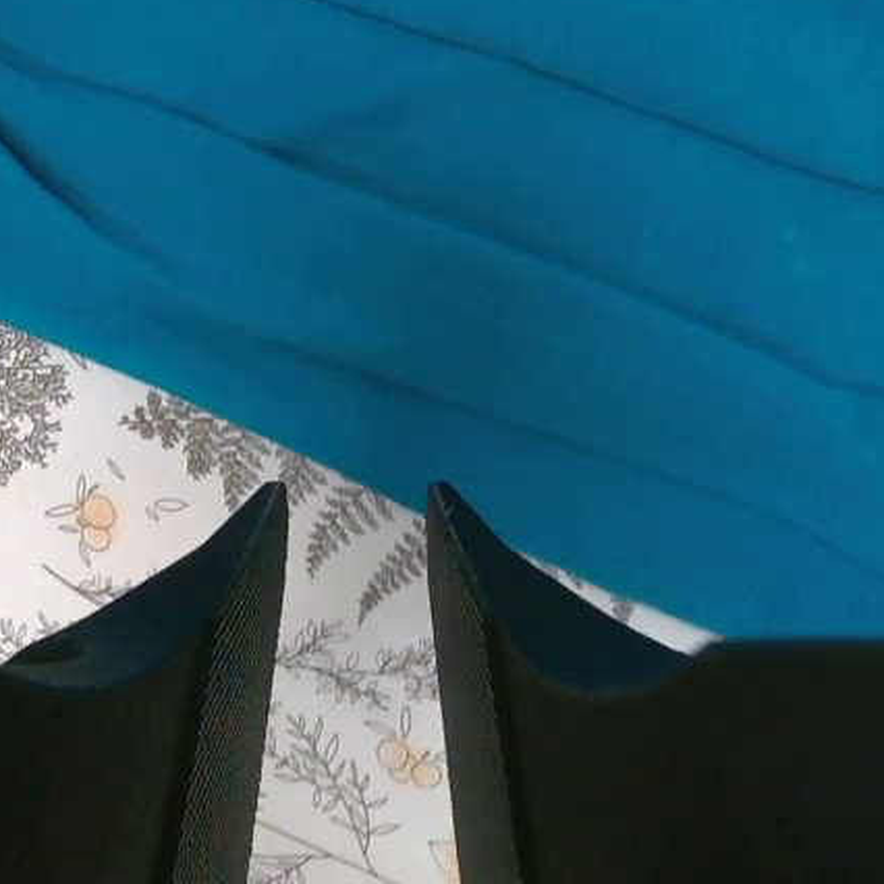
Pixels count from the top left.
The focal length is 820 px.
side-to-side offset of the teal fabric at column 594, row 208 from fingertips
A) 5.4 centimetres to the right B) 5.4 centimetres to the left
A
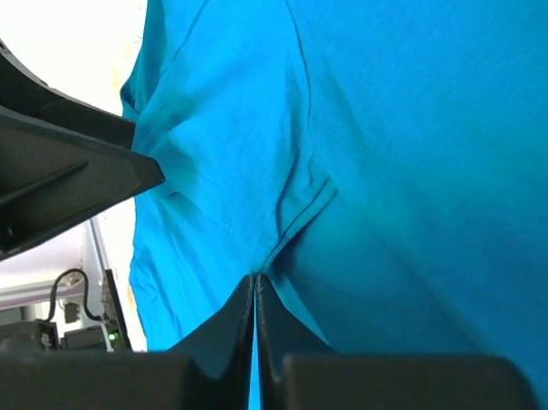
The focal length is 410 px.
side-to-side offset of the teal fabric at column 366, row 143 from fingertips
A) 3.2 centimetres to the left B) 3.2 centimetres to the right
B
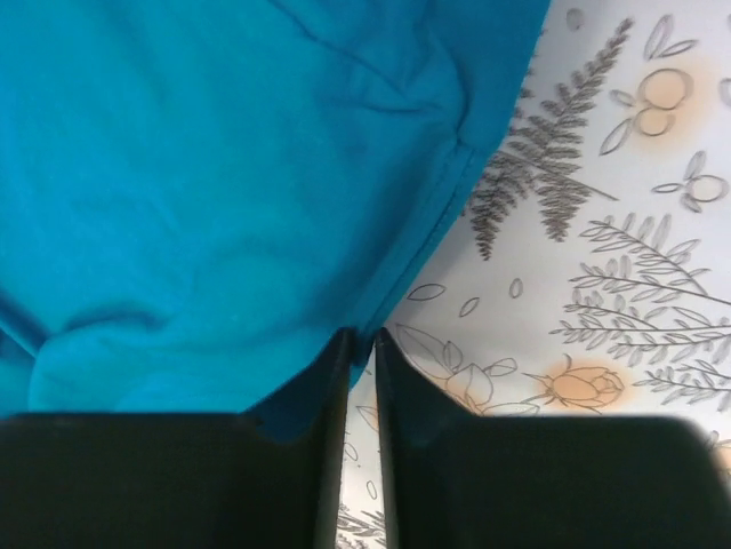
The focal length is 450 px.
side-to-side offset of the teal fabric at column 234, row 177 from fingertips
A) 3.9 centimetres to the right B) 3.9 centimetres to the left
B
